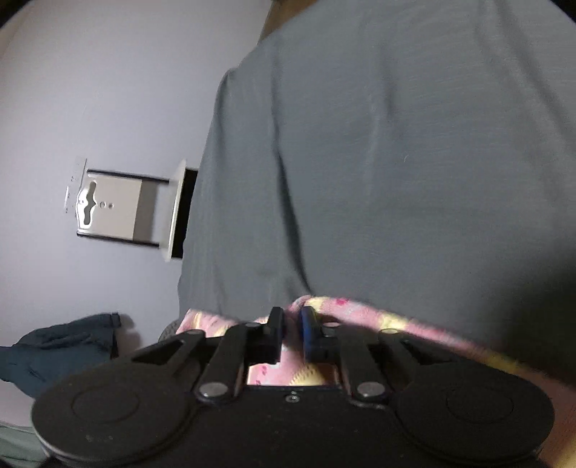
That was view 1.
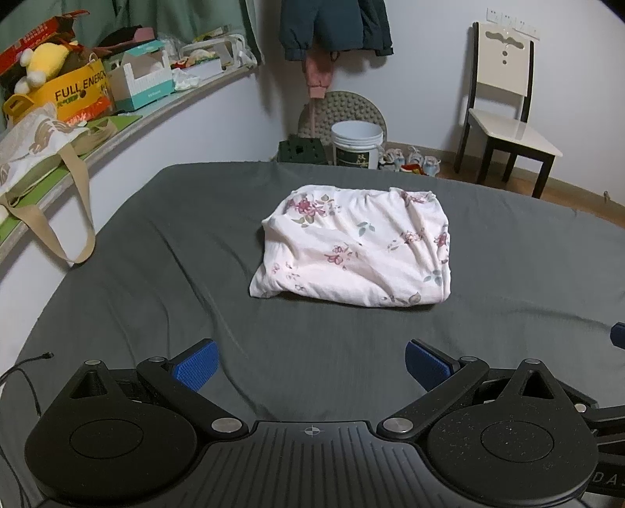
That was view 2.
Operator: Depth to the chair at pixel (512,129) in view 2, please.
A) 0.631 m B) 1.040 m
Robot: B
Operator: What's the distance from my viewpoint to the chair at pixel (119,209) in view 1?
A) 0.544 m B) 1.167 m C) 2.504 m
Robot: B
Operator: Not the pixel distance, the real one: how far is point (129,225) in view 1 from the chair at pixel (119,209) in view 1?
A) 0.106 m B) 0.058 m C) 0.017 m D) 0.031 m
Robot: A
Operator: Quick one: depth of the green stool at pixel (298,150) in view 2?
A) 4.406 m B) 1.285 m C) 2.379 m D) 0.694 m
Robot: B
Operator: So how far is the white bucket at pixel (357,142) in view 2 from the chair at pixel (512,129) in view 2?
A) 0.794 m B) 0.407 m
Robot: A
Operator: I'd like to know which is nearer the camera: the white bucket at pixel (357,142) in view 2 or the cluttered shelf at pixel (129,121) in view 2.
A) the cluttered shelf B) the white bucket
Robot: A
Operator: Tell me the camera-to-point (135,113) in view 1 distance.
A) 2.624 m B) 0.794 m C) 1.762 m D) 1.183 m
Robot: D
